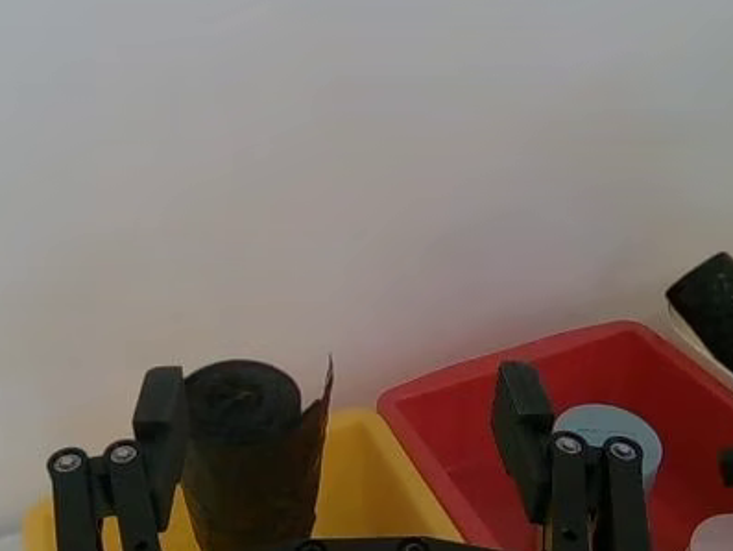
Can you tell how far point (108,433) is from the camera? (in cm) It's roughly 39.7 cm from the lens.
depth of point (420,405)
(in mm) 423 mm, roughly.
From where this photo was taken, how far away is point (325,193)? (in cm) Point (325,193) sits about 37.0 cm away.
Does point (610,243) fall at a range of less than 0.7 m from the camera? Yes.
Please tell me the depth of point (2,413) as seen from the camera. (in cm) The depth is 36.4 cm.
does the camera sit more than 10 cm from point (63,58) Yes.
